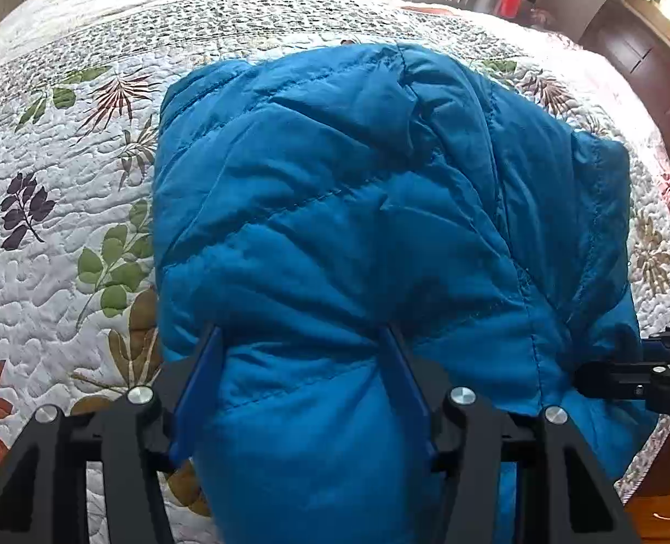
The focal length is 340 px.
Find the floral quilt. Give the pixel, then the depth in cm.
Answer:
(25, 230), 18.3 cm

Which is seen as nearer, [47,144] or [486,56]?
[47,144]

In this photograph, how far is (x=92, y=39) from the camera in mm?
302

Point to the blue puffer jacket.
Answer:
(354, 230)

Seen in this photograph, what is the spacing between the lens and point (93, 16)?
0.34 meters

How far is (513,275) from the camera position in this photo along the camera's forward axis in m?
0.13

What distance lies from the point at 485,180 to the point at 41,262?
282 mm

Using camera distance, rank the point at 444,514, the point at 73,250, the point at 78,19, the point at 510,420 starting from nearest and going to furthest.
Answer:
the point at 444,514
the point at 510,420
the point at 73,250
the point at 78,19

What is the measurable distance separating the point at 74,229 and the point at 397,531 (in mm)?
264

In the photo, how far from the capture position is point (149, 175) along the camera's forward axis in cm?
21.8

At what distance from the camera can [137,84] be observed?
0.26m

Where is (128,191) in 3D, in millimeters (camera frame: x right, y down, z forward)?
(-152, -59, 210)

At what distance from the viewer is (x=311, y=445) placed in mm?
101

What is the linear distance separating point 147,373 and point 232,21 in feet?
1.36

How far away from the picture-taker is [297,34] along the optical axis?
329 mm

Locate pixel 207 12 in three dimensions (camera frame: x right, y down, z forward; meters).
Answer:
(-0.168, -0.359, 0.338)

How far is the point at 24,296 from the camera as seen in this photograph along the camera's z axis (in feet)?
0.54

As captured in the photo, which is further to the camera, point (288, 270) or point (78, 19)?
point (78, 19)

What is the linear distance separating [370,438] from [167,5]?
1.953 ft
